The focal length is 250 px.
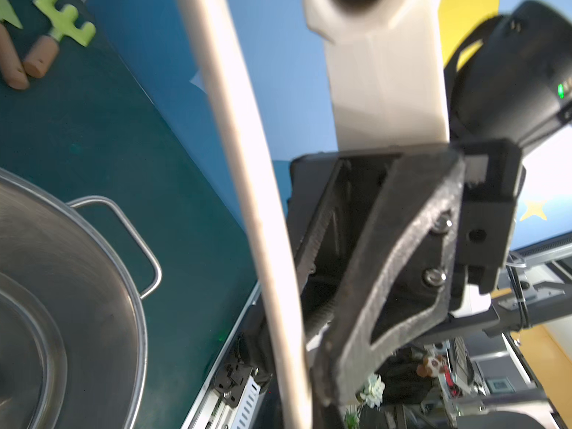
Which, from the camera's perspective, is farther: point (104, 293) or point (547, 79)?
point (104, 293)

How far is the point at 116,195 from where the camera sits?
0.423 metres

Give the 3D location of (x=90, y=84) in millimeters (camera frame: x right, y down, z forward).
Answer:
(-339, -211, 460)

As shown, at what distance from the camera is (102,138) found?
0.441 metres

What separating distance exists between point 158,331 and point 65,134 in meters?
0.311

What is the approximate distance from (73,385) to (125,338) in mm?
103

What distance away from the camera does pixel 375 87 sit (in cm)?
9.0

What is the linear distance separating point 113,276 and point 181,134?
43.8 cm

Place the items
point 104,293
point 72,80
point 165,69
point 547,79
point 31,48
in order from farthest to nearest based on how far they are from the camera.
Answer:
point 165,69 > point 72,80 > point 31,48 > point 104,293 > point 547,79

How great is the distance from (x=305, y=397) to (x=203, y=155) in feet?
2.017

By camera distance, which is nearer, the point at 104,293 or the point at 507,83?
the point at 507,83

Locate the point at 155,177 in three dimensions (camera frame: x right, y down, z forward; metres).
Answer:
(-0.250, -0.066, 0.496)

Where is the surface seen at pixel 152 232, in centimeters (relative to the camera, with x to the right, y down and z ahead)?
(-23.0, 3.0, 44.8)

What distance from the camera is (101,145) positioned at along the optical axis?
43.5 centimetres

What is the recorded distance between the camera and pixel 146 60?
1.770 ft

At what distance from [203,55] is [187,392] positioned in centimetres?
46.7

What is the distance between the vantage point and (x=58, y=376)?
0.926 ft

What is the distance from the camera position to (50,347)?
0.948ft

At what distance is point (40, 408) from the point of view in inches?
10.42

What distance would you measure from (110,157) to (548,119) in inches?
21.22

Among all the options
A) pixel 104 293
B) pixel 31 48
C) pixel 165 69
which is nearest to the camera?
pixel 104 293

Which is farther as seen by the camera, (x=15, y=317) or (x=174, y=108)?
(x=174, y=108)

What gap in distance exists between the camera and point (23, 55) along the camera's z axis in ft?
1.253
